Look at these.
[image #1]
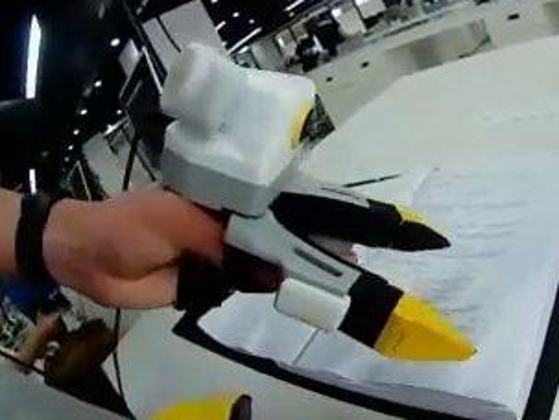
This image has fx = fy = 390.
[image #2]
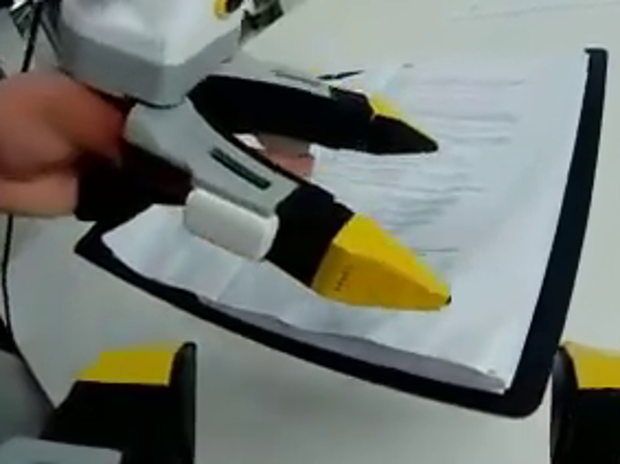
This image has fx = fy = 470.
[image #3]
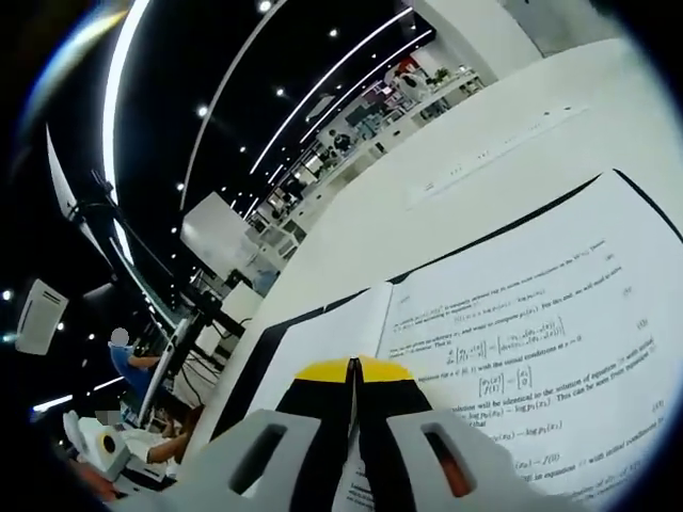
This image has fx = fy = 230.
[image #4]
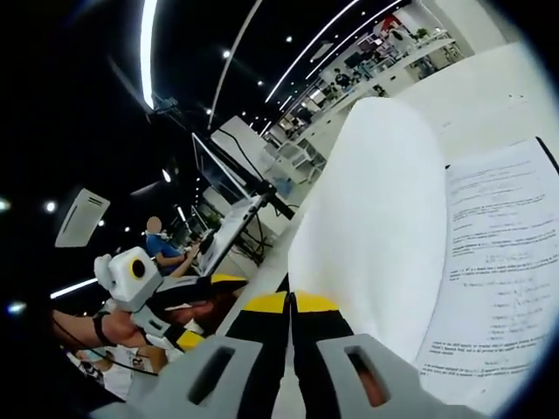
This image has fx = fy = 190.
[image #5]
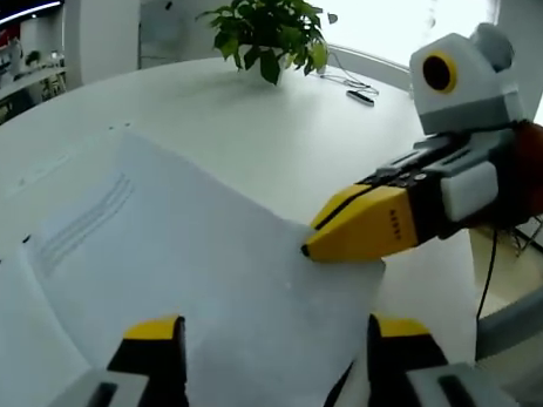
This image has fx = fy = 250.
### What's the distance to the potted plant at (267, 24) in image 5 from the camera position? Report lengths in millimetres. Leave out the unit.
558

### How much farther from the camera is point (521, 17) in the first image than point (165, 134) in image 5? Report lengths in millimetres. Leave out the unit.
1380

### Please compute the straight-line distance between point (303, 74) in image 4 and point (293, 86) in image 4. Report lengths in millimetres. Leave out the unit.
539

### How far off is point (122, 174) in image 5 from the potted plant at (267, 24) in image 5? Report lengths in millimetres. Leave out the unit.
573

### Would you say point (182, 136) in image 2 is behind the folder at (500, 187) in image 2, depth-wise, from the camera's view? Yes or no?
No

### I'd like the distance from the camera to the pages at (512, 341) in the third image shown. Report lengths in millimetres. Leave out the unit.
73

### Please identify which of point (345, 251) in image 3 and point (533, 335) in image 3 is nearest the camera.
point (533, 335) in image 3

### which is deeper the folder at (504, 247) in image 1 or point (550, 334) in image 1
folder at (504, 247) in image 1

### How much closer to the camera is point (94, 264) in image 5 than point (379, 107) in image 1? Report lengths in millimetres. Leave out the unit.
792

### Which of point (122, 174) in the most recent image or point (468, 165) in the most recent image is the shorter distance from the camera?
point (468, 165) in the most recent image

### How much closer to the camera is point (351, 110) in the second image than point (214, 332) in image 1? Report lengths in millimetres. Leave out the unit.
199

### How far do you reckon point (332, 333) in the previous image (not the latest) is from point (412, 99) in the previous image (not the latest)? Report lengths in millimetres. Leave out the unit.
751

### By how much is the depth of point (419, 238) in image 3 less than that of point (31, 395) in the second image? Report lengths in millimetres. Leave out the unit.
127

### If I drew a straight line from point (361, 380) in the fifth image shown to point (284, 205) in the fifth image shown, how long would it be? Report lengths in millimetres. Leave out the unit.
192

